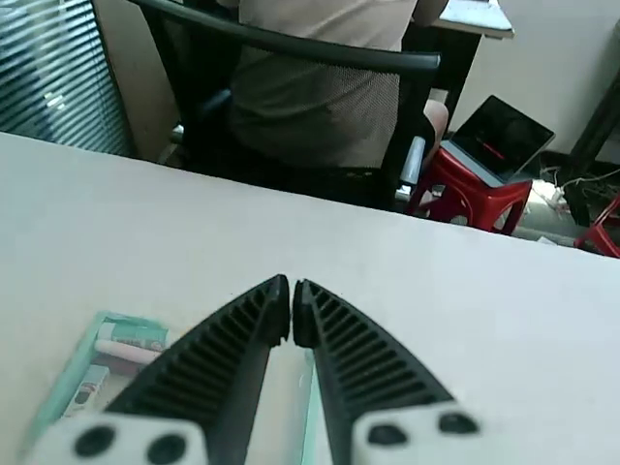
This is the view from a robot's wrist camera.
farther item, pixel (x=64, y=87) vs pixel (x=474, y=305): pixel (x=64, y=87)
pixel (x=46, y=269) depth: 18.5 in
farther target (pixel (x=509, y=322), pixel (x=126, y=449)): pixel (x=509, y=322)
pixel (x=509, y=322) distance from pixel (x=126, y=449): 19.5 in
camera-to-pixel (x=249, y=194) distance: 24.1 in
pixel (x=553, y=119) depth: 82.3 in
